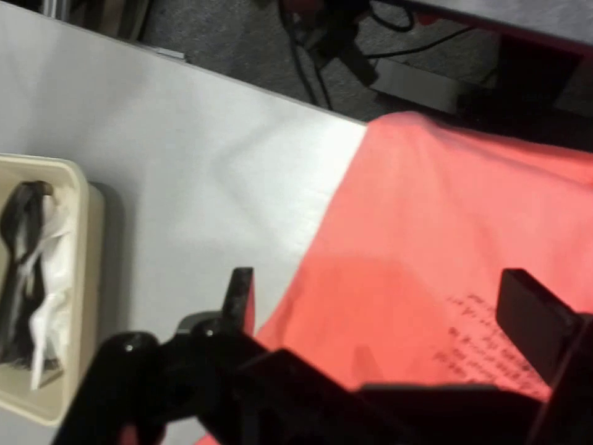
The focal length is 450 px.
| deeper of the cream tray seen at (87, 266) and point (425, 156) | The cream tray seen at (87, 266). |
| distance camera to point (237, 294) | 0.134 m. |
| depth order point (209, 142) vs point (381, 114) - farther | Point (381, 114). |
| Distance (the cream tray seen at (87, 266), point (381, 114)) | 0.862 m. |
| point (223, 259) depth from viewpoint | 0.361 m. |
